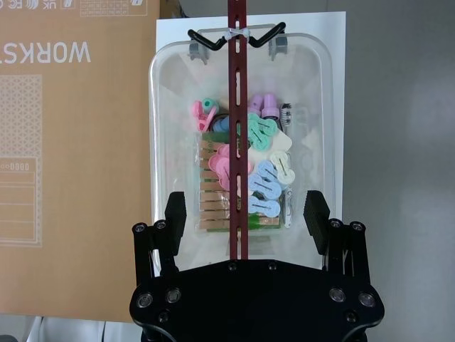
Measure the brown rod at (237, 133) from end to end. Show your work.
Physical size ≈ 20.8 cm
Opposite edges: (237, 36), (238, 227)
Size in the image = sqrt((238 - 237)^2 + (227 - 36)^2) = 191 px
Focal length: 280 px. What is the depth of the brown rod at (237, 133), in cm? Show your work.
Distance from the camera = focal length * physical size / size in the image = 280 * 20.8 / 191 = 30.5 cm
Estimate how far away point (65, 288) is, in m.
0.527
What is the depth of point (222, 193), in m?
0.442
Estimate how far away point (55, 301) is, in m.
0.528
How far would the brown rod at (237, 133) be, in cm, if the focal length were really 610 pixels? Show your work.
Distance from the camera = focal length * physical size / size in the image = 610 * 20.8 / 191 = 66.4 cm
